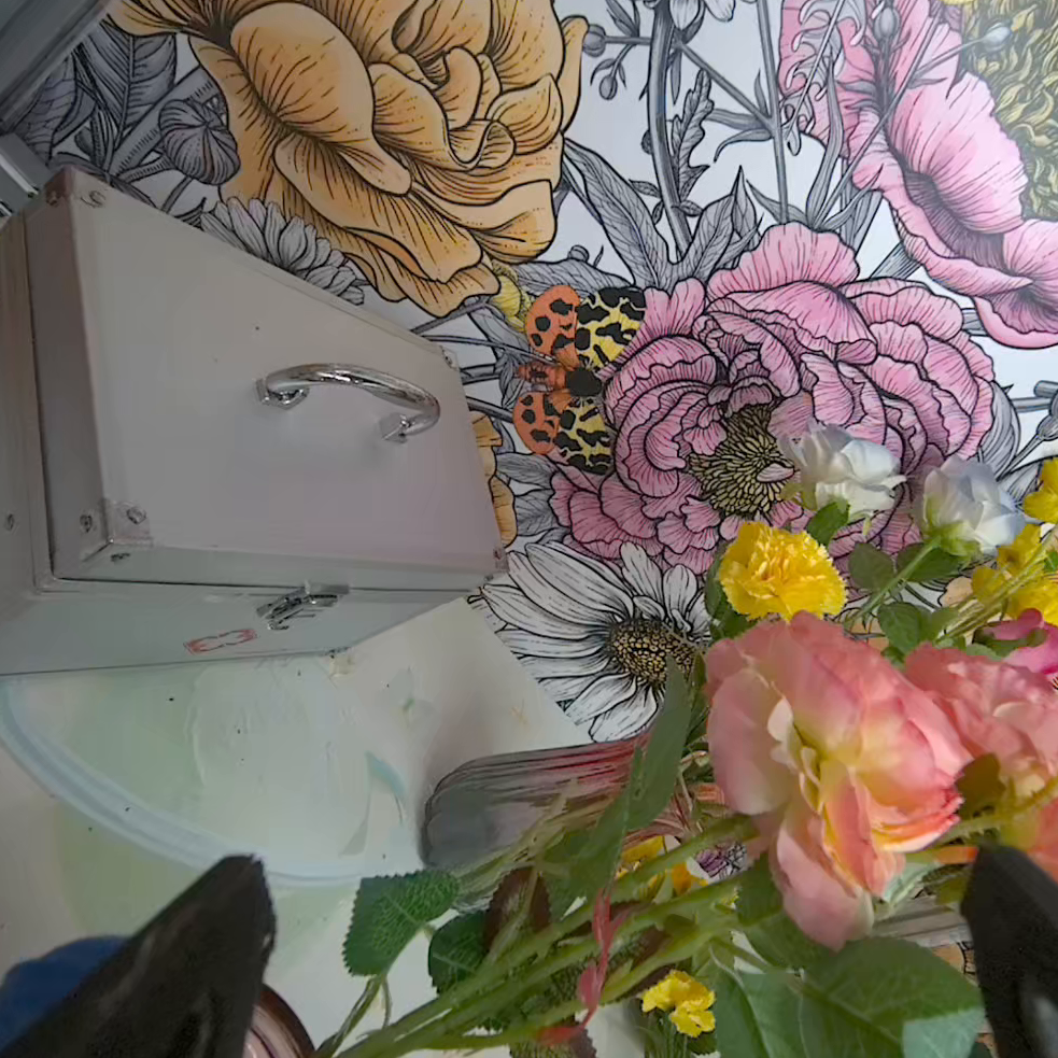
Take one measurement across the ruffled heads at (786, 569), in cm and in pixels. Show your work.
Physical size ≈ 6.4 cm
Endpoints: (718, 572), (835, 568)
Size in pixels = sqrt((835 - 718)^2 + (572 - 568)^2) = 117 px
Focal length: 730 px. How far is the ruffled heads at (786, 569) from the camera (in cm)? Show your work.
Depth = focal length * physical size / size in pixels = 730 * 6.4 / 117 = 39.9 cm
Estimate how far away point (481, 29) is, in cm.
43.3
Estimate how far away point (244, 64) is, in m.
0.45
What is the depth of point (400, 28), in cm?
43.6
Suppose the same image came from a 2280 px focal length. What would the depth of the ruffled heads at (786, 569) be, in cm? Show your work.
Depth = focal length * physical size / size in pixels = 2280 * 6.4 / 117 = 124.7 cm
